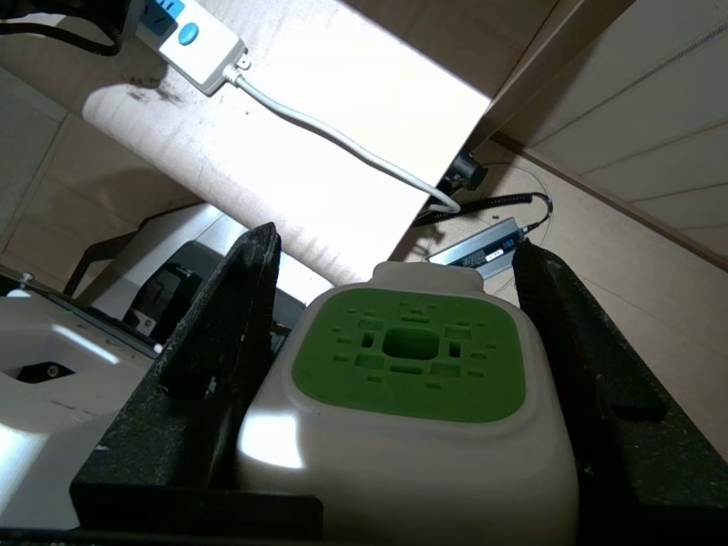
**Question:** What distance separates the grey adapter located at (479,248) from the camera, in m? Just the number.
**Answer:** 1.142

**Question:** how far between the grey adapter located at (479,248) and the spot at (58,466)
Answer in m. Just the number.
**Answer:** 0.983

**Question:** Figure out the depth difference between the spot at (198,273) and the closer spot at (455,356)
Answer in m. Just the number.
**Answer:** 0.834

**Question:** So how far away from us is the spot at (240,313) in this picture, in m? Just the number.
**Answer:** 0.096

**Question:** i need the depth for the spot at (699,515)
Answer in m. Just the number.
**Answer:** 0.065

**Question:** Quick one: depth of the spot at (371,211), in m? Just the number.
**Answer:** 0.446

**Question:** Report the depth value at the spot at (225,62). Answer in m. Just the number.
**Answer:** 0.422

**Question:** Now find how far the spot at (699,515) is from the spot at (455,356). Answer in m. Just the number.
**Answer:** 0.041

